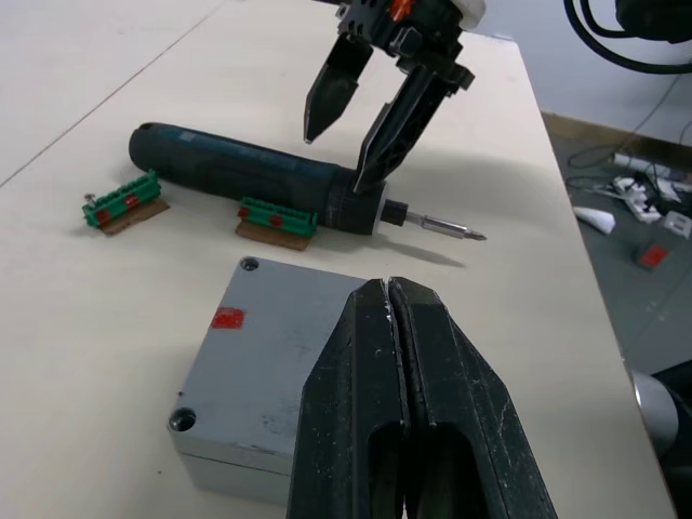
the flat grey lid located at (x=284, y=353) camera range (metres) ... 0.144
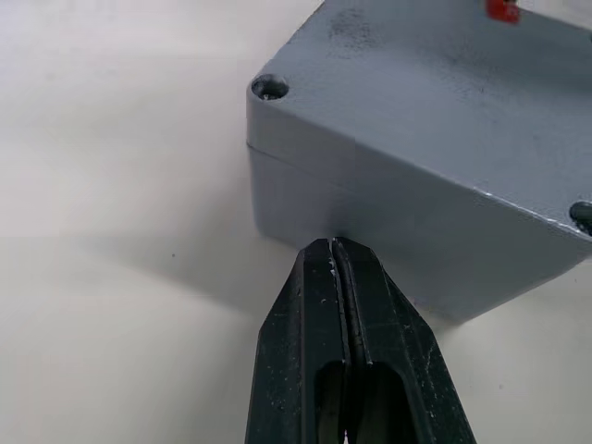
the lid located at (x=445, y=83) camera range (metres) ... 0.082
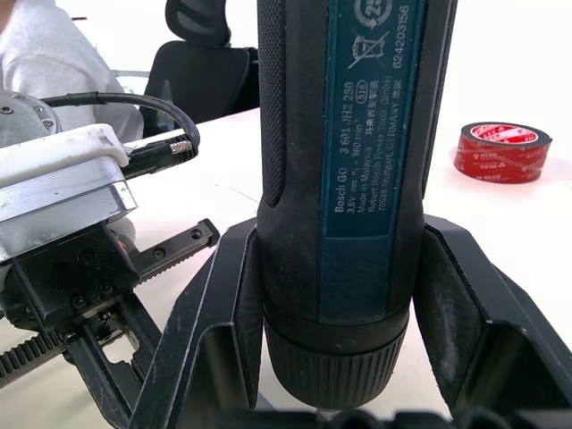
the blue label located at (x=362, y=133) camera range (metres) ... 0.062
